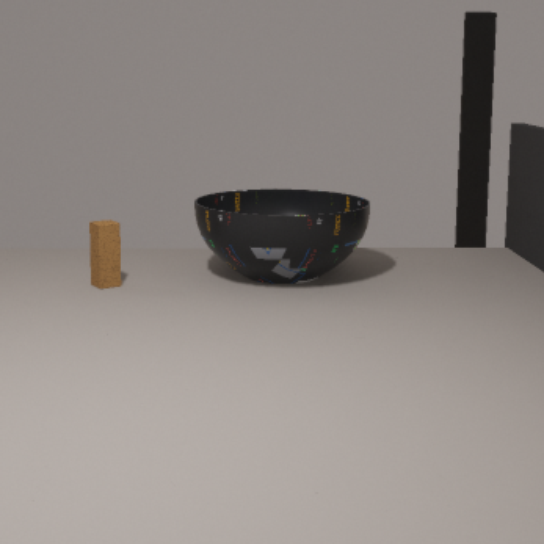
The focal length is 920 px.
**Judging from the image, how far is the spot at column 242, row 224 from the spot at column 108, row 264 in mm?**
173

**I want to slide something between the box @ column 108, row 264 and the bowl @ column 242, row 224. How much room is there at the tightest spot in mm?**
96

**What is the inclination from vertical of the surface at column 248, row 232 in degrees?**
11

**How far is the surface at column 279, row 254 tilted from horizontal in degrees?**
59

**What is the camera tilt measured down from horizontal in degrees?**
13

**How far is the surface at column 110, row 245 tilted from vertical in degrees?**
0

